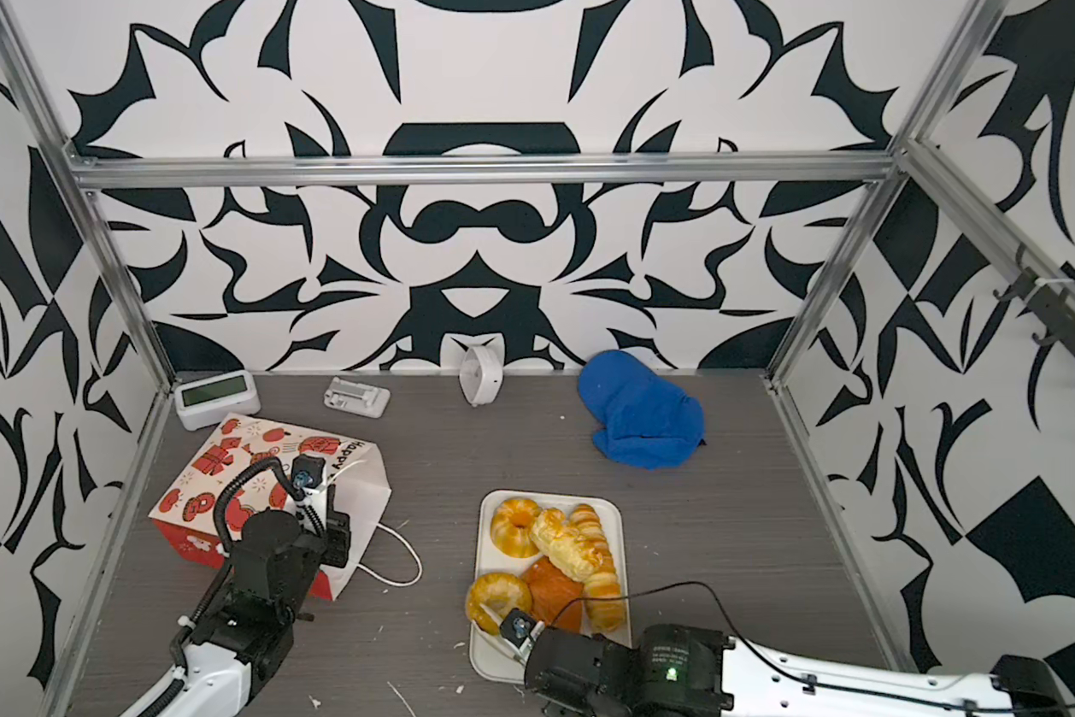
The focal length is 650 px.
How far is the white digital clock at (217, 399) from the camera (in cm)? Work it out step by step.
Physical size: about 14.1 cm
Edges: (176, 409), (258, 389)
Size in pixels = sqrt((258 - 176)^2 + (409 - 389)^2) = 84 px
Distance from the camera = focal length * physical size / size in pixels = 650 * 14.1 / 84 = 109.1 cm
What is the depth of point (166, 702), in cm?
51.7
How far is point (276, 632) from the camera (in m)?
0.632
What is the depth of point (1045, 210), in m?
0.726
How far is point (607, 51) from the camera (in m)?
0.846
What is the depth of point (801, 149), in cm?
95.0
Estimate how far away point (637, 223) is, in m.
1.050
